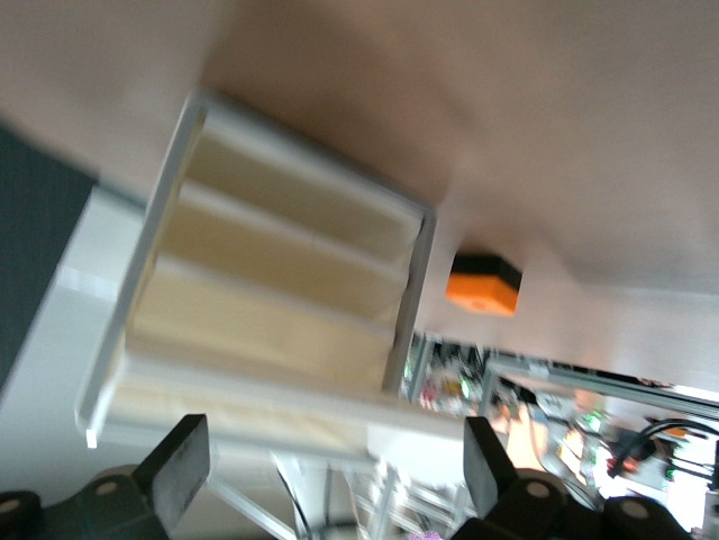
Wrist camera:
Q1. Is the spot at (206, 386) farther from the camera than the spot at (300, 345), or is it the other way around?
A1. The spot at (300, 345).

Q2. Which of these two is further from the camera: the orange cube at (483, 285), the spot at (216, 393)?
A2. The orange cube at (483, 285).

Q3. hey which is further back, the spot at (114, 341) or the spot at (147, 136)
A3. The spot at (147, 136).

